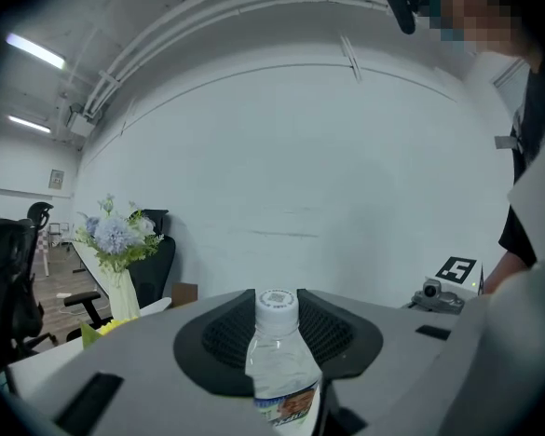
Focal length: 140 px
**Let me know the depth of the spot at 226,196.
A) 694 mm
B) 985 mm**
A) 694 mm

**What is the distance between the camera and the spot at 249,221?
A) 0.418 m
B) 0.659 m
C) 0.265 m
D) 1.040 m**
B) 0.659 m

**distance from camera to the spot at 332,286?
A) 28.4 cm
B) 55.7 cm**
B) 55.7 cm

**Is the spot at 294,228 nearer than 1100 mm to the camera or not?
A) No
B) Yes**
B) Yes

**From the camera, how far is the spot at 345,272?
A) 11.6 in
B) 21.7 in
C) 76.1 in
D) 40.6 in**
B) 21.7 in

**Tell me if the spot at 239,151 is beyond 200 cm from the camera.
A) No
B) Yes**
A) No

